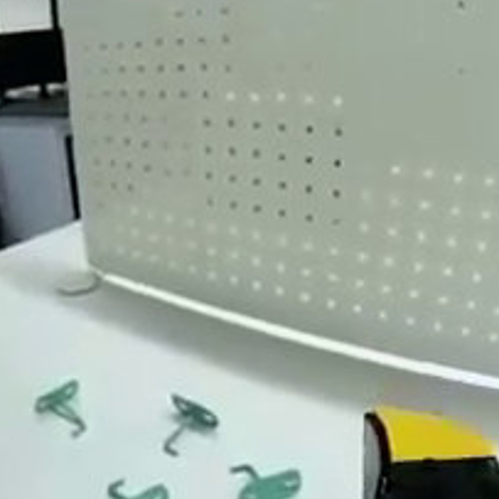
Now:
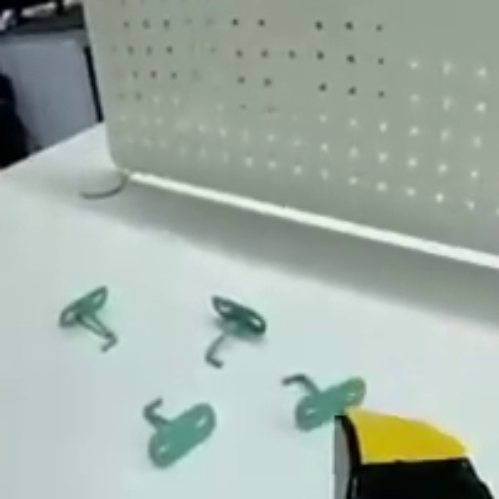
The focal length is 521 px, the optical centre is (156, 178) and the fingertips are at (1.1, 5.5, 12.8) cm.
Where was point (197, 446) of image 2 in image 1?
out of view
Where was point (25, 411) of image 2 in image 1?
out of view
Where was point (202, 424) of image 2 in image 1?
out of view
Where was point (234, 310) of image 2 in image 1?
[191, 407]
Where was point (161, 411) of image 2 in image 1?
[122, 490]
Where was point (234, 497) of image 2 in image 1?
out of view
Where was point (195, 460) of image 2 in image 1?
out of view
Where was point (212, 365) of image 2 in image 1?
[169, 453]
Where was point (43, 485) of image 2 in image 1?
out of view
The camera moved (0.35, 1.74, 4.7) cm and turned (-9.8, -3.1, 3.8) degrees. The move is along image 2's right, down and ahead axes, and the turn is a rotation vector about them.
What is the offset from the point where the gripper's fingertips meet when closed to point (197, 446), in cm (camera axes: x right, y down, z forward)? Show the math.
Same point in image 1: out of view, so can't triangulate
Depth ≈ 25.9 cm
Right of the camera ≈ 2.2 cm
Down from the camera ≈ 14.8 cm
Offset = (right, down, depth) - fingertips = (2.2, 14.8, 25.9) - (1.1, 5.5, 12.8) = (1.1, 9.3, 13.1) cm
Between the fingers? no
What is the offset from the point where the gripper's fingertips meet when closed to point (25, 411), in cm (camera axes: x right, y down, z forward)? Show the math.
Same point in image 1: out of view, so can't triangulate
Depth ≈ 29.7 cm
Right of the camera ≈ -8.2 cm
Down from the camera ≈ 14.7 cm
Offset = (right, down, depth) - fingertips = (-8.2, 14.7, 29.7) - (1.1, 5.5, 12.8) = (-9.3, 9.2, 16.9) cm
Between the fingers? no
